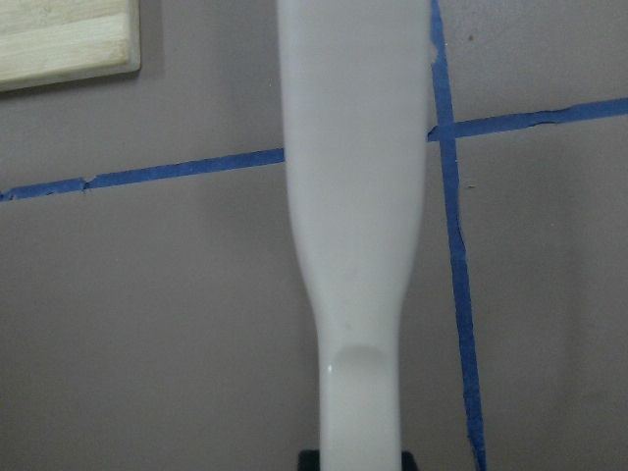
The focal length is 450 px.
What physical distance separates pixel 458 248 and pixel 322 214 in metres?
0.194

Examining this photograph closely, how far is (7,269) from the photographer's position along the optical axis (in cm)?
36.0

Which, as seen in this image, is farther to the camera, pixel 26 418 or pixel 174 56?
pixel 26 418

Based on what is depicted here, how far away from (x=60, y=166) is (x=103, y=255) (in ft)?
0.258

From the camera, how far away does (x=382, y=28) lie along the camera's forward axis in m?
0.114

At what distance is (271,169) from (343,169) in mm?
205

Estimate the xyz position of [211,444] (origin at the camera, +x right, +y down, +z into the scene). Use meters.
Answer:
(-0.074, 0.150, 0.324)

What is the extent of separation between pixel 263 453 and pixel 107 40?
1.035 ft

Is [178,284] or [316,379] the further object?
[178,284]

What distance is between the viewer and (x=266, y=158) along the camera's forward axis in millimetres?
317

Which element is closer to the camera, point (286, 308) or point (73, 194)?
point (286, 308)

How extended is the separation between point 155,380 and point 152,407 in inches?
0.81

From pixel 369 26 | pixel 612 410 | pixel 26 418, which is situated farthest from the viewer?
pixel 26 418

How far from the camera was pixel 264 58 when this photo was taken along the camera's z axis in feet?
1.043

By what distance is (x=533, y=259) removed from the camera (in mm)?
282

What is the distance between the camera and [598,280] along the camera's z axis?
0.899 ft

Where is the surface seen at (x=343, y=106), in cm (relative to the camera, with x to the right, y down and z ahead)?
(0.7, -3.3, 11.6)

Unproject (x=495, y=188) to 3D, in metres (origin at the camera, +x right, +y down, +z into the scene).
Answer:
(0.113, -0.028, 0.286)

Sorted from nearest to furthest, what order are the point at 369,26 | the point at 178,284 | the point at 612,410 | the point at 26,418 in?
the point at 369,26 → the point at 612,410 → the point at 178,284 → the point at 26,418

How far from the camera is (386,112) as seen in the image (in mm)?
116

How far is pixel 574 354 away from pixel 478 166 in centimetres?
12.9

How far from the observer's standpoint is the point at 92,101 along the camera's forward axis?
34.5 cm

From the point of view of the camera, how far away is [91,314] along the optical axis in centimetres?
34.4
